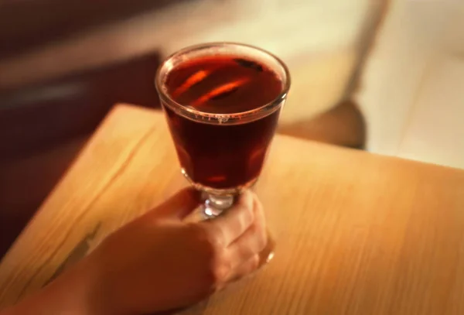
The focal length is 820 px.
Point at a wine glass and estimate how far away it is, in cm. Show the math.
Pixel: (226, 128)
Endpoints: (217, 214), (225, 42)
Span in pixels = sqrt((225 - 217)^2 + (214 - 42)^2) = 172 px
Physical span: about 10.8 cm
Distance = focal length * physical span / span in pixels = 820 * 10.8 / 172 = 51.5 cm
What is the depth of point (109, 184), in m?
0.578
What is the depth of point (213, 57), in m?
0.543
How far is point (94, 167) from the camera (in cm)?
59.3
